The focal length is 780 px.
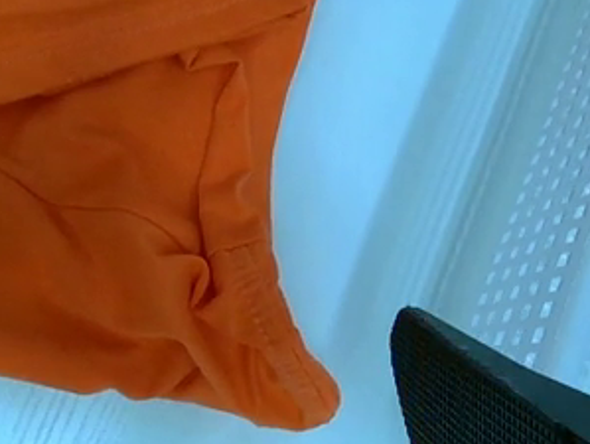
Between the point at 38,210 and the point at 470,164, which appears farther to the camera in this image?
the point at 470,164

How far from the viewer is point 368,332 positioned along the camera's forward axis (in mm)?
358

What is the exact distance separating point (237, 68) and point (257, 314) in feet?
0.314

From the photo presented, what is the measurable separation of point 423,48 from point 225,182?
0.139m

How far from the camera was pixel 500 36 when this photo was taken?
16.09 inches

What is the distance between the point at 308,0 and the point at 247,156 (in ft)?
0.235

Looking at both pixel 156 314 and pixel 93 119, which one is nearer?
pixel 156 314

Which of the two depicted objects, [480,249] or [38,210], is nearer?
[38,210]

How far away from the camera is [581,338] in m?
0.272

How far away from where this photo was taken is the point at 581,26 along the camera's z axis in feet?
1.331

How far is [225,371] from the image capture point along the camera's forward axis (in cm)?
28.1

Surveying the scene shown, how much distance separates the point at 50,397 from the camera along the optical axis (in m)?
0.288

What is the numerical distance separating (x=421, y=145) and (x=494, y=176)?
43mm

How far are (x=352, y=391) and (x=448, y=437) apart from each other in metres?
0.227

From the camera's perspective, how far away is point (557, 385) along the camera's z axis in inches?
4.41

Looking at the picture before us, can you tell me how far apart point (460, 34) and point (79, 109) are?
201mm

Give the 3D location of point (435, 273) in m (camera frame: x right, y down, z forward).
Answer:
(0.065, 0.024, 0.378)

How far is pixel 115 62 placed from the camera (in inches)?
11.03

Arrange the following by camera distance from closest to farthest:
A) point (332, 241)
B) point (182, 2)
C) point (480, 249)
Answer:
point (182, 2), point (332, 241), point (480, 249)

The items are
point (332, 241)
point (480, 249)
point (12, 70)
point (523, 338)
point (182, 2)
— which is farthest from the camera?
point (480, 249)

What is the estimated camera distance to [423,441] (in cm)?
14.0

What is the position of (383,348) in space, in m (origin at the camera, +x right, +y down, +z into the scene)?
(0.039, 0.058, 0.361)

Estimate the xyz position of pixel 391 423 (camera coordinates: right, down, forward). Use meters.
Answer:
(0.043, 0.091, 0.360)
